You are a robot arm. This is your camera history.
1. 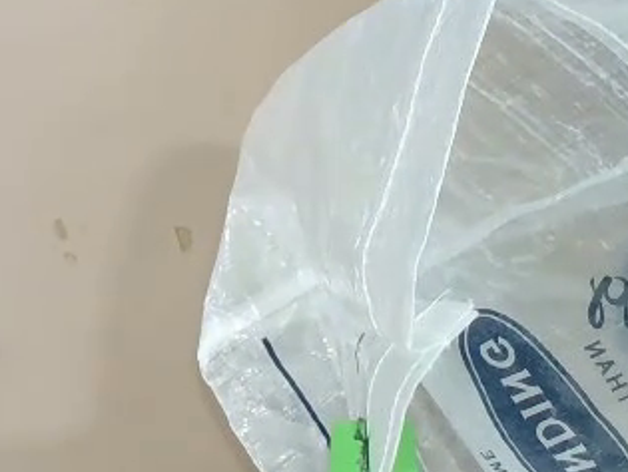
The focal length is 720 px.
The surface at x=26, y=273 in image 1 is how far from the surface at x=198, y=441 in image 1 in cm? Just about 11.4cm.
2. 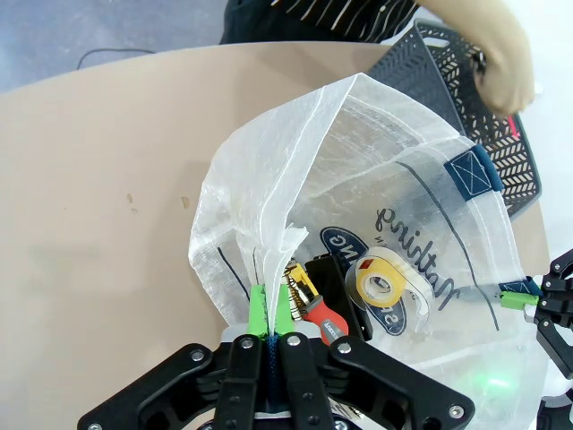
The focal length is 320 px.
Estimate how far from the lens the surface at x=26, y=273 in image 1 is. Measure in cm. Close to 32.7cm.
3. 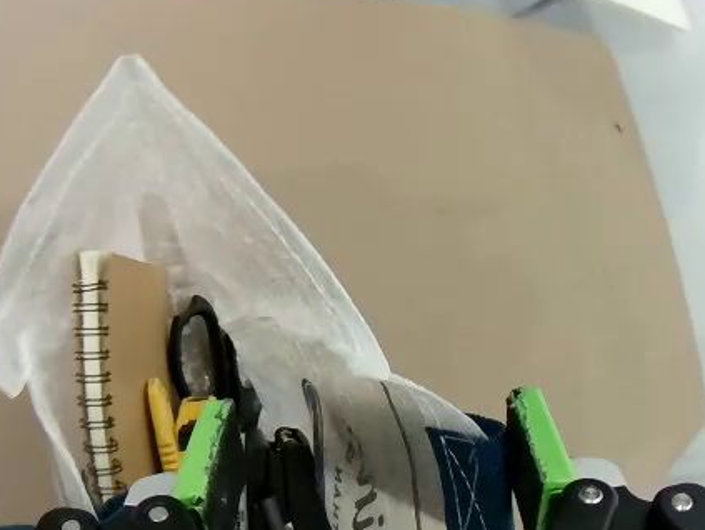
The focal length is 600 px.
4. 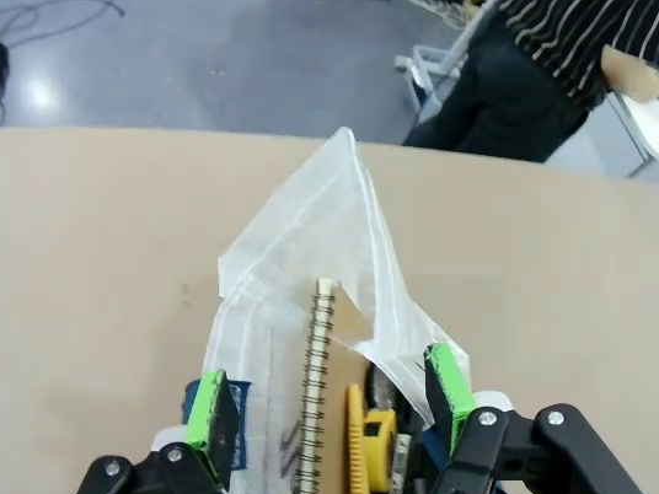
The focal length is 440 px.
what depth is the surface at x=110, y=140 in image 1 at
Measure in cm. Depth: 35.2cm.
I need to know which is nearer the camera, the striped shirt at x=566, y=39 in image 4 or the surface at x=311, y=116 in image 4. The striped shirt at x=566, y=39 in image 4, it seems.
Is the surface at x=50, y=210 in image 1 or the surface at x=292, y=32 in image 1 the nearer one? The surface at x=50, y=210 in image 1, it seems.
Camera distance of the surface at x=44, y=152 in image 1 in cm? I'd say 34.1cm.
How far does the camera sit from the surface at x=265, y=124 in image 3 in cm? Close to 42.6cm.
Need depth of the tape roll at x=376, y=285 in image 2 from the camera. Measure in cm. Its depth is about 26.1cm.
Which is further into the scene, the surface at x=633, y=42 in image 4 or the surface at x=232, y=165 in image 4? The surface at x=633, y=42 in image 4 sits farther back.
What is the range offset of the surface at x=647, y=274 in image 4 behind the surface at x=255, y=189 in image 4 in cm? Roughly 15.3cm.
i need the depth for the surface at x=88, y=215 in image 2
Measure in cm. 28.9cm or so.
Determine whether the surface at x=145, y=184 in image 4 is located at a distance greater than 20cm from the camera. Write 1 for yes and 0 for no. 1
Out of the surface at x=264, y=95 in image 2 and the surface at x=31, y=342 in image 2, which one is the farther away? I think the surface at x=264, y=95 in image 2.
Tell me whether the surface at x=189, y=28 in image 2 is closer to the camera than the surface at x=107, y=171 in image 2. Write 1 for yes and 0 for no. 0
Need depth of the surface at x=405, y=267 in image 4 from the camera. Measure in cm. Roughly 44.0cm from the viewpoint.
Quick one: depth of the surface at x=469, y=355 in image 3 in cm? 49.9cm or so.
